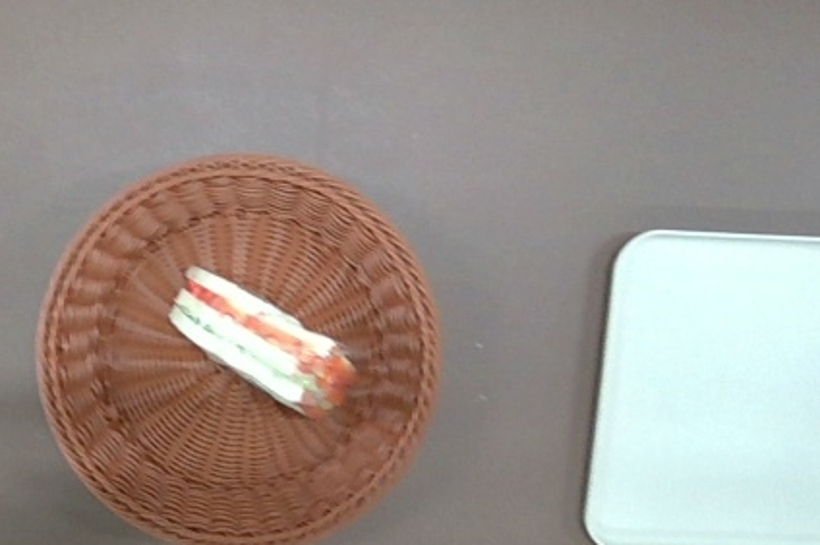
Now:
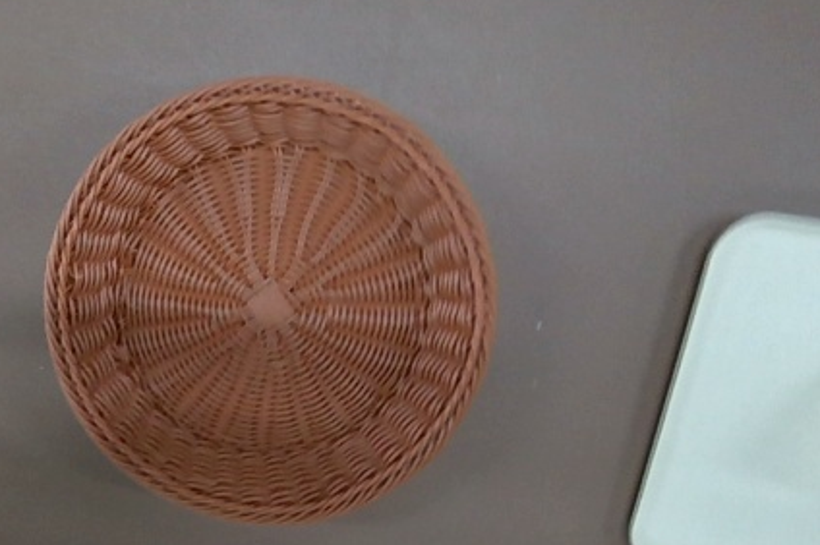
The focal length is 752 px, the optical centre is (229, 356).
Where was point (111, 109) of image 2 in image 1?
[79, 195]
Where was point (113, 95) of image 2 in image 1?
[80, 183]
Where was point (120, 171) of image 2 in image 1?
[96, 248]
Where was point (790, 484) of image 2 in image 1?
[713, 459]
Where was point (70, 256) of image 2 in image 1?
[57, 328]
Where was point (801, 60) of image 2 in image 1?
[660, 100]
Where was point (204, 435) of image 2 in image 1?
[194, 479]
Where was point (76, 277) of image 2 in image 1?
[64, 347]
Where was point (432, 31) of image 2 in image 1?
[353, 103]
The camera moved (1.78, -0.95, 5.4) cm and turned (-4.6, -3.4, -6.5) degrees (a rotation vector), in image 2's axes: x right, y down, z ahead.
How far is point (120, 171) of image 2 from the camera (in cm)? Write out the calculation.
Match in image 1: (96, 248)
Lens distortion: small
Corrected for the turn = (96, 248) rotated by (4.6, 3.4, 6.5) degrees = (156, 175)
Disparity in x = 156 - 120 = 36 px
Pixels from centre = 156 - 229 = -73 px
Depth = (focal length · move right - pixels from centre · move ahead) / disparity = (752 · 1.78 - (-73) · 5.4) / 36 = (1338.56 - (-394.2)) / 36 = 1732.76 / 36 = 48.1 cm
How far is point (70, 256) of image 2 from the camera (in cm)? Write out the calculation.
Match in image 1: (57, 328)
Lens distortion: small
Corrected for the turn = (57, 328) rotated by (4.6, 3.4, 6.5) degrees = (110, 251)
Disparity in x = 110 - 70 = 40 px
Pixels from centre = 110 - 229 = -119 px
Depth = (focal length · move right - pixels from centre · move ahead) / disparity = (752 · 1.78 - (-119) · 5.4) / 40 = (1338.56 - (-642.6)) / 40 = 1981.16 / 40 = 49.5 cm
